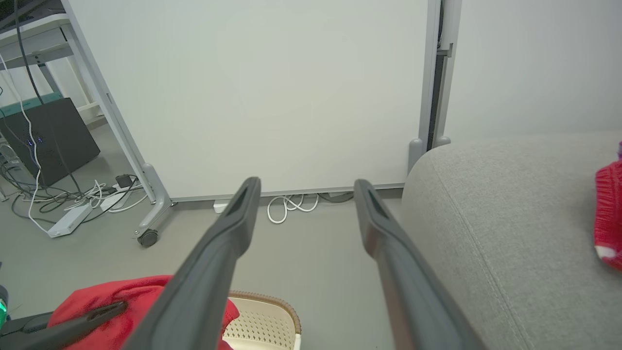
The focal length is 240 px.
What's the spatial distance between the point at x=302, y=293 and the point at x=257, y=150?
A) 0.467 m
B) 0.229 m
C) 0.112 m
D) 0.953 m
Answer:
A)
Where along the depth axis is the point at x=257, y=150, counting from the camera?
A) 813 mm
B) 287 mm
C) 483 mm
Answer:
A)
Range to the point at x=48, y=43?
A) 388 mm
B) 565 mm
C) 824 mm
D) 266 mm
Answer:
C)
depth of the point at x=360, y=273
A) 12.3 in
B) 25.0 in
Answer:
B)
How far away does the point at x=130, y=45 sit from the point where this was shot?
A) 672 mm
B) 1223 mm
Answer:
A)
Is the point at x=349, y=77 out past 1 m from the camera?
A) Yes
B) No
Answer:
B)
